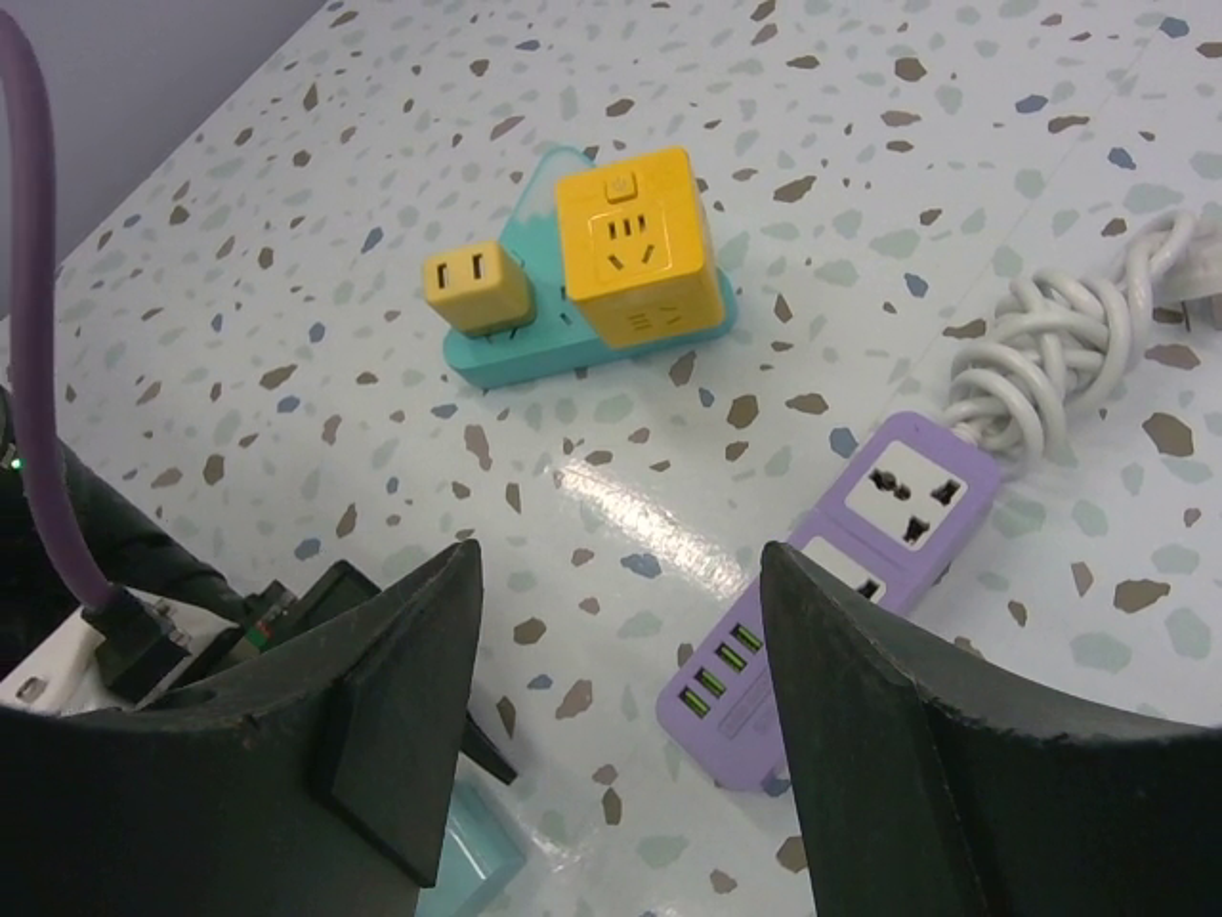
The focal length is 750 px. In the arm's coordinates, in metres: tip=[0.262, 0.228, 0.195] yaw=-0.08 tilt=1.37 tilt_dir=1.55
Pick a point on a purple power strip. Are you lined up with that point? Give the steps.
Purple power strip: at (913, 491)
Going straight down, the gripper lands at: (737, 701)
Offset right in the image ~ 0.074 m
Offset up in the image ~ 0.071 m
Image right, in the arm's axes = (cos(yaw), sin(yaw)) = (cos(-0.08), sin(-0.08)) = (0.997, -0.080)
Image up, in the arm's axes = (-sin(yaw), cos(yaw)) = (0.080, 0.997)
Move = offset right * image right + offset up * image up = 0.074 * (0.997, -0.080) + 0.071 * (0.080, 0.997) = (0.079, 0.065) m
Target = tip + move = (0.262, 0.228) + (0.079, 0.065) = (0.341, 0.293) m
Length of the move = sqrt(0.079**2 + 0.065**2) = 0.102 m
Lined up (within 0.02 m)? 0.102 >= 0.02, so no
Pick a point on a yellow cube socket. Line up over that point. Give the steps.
Yellow cube socket: at (478, 287)
Going straight down, the gripper lands at: (737, 701)
Offset right in the image ~ -0.096 m
Offset up in the image ~ 0.177 m
Image right, in the arm's axes = (cos(yaw), sin(yaw)) = (cos(-0.08), sin(-0.08)) = (0.997, -0.080)
Image up, in the arm's axes = (-sin(yaw), cos(yaw)) = (0.080, 0.997)
Move = offset right * image right + offset up * image up = -0.096 * (0.997, -0.080) + 0.177 * (0.080, 0.997) = (-0.082, 0.184) m
Target = tip + move = (0.262, 0.228) + (-0.082, 0.184) = (0.180, 0.412) m
Length of the move = sqrt((-0.082)**2 + 0.184**2) = 0.201 m
Lined up before moving (within 0.02 m)? 0.201 >= 0.02, so no
